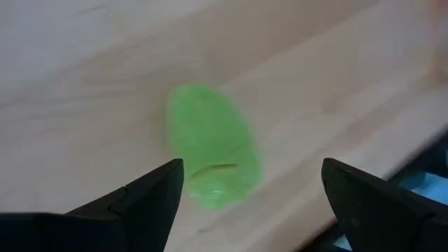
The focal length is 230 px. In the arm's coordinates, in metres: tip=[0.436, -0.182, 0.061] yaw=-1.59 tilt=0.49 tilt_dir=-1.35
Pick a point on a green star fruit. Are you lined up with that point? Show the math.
Green star fruit: pixel (212, 145)
Where the gripper would land: (204, 139)
Gap right in the picture ≈ 0.006 m
Gap up in the picture ≈ -0.005 m
Picture right, in the arm's axes = (cos(yaw), sin(yaw)) = (cos(-1.59), sin(-1.59)) = (-0.019, -1.000)
Picture up, in the arm's axes = (-sin(yaw), cos(yaw)) = (1.000, -0.019)
Move = gap right * picture right + gap up * picture up = 0.006 * (-0.019, -1.000) + (-0.005) * (1.000, -0.019) = (-0.005, -0.006) m
New position = tip + move = (0.436, -0.182) + (-0.005, -0.006) = (0.431, -0.188) m
Distance to move = sqrt((-0.005)^2 + (-0.006)^2) = 0.008 m
Lined up (within 0.02 m)? 0.008 < 0.02, so yes
